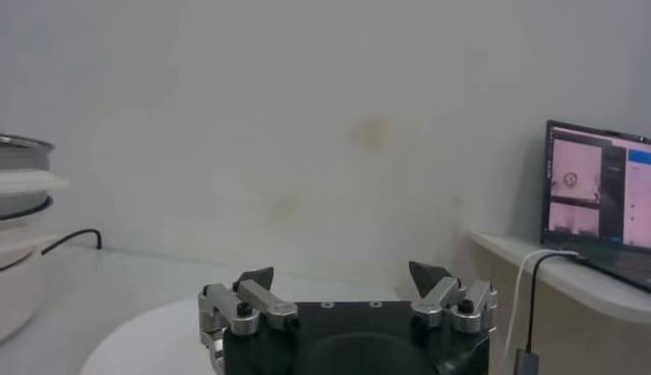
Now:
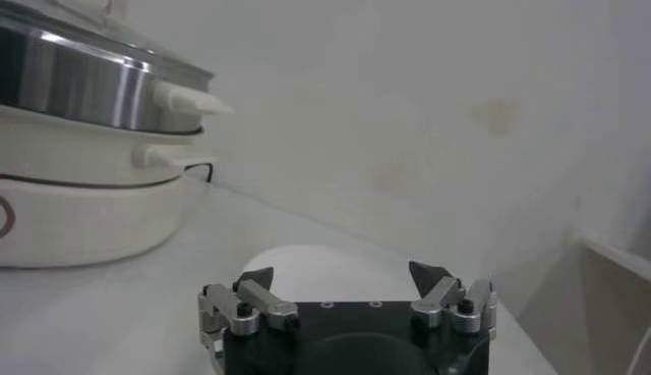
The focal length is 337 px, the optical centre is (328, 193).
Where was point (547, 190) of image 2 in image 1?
[427, 194]
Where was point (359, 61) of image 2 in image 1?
[231, 104]
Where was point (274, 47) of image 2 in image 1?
[143, 102]
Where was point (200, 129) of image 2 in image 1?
[47, 203]
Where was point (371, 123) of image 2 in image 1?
[254, 161]
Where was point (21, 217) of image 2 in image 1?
out of view
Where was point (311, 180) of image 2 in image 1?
[206, 226]
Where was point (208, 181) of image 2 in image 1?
[98, 248]
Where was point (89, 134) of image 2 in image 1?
out of view
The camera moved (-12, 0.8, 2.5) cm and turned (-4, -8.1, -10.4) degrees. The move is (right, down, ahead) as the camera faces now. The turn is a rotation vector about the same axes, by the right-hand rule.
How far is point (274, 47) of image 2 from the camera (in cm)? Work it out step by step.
Same point in image 1: (143, 102)
Lens distortion: small
Corrected for the turn = (143, 102) rotated by (4, 8.1, 10.4) degrees = (217, 56)
Disparity in x = 217 - 274 = -57 px
Pixels from centre = 217 - 328 = -111 px
Depth = (focal length × move right - pixels from centre × move ahead) / disparity = (337 × (-12) - (-111) × 2.5) / (-57) = (-4044 - (-277.5)) / (-57) = -3766.5 / (-57) = 66.1 cm
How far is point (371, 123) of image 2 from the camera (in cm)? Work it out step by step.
Same point in image 1: (254, 161)
Lens distortion: small
Corrected for the turn = (254, 161) rotated by (4, 8.1, 10.4) degrees = (311, 130)
Disparity in x = 311 - 371 = -60 px
Pixels from centre = 311 - 328 = -17 px
Depth = (focal length × move right - pixels from centre × move ahead) / disparity = (337 × (-12) - (-17) × 2.5) / (-60) = (-4044 - (-42.5)) / (-60) = -4001.5 / (-60) = 66.7 cm
